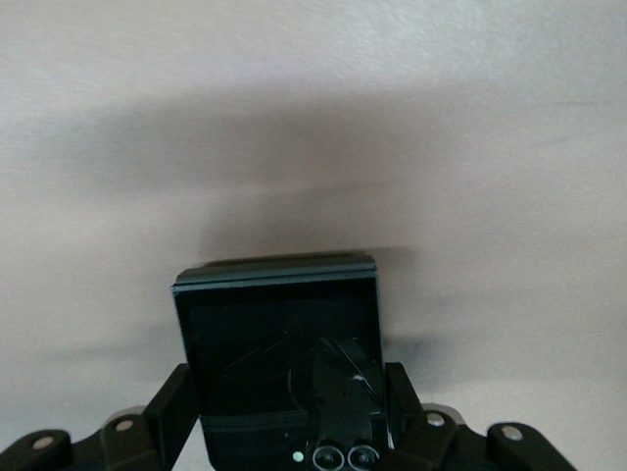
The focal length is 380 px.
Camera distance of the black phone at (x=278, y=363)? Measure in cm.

13.5

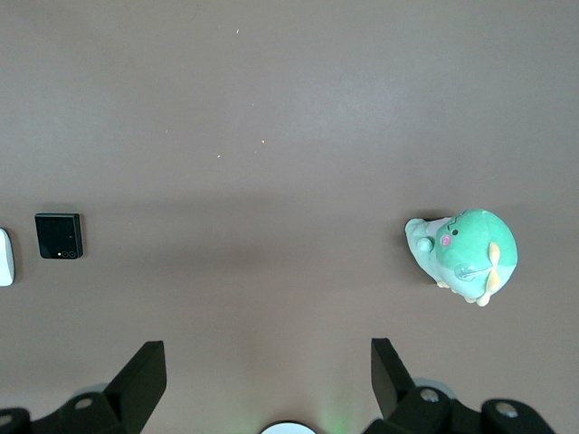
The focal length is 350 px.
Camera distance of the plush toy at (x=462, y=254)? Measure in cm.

46.4

